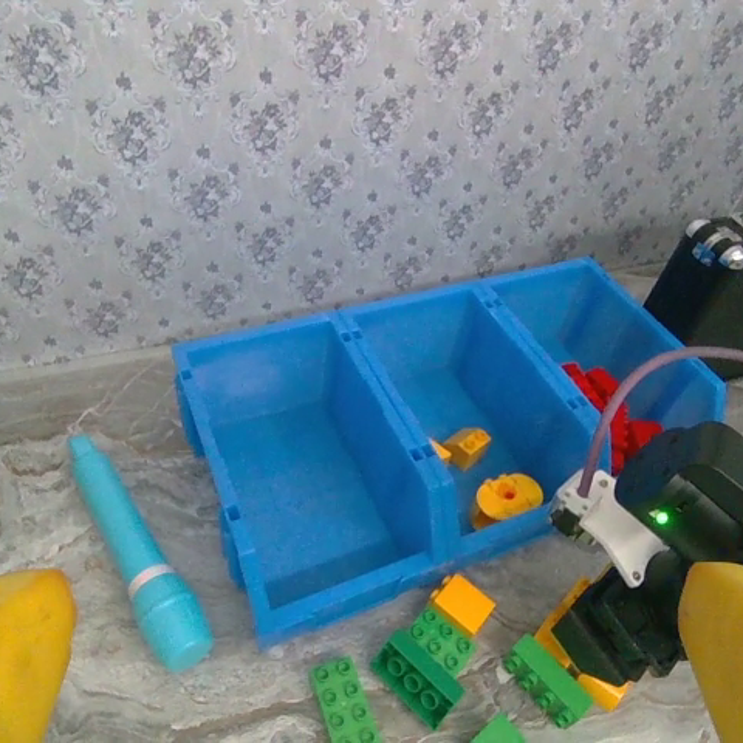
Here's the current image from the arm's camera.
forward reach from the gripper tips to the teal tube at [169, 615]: 24.1 cm.
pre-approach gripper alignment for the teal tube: 14.3 cm left; 26.8 cm down.
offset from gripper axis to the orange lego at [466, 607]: 7.4 cm right; 29.5 cm down.
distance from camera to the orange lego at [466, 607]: 47.0 cm.
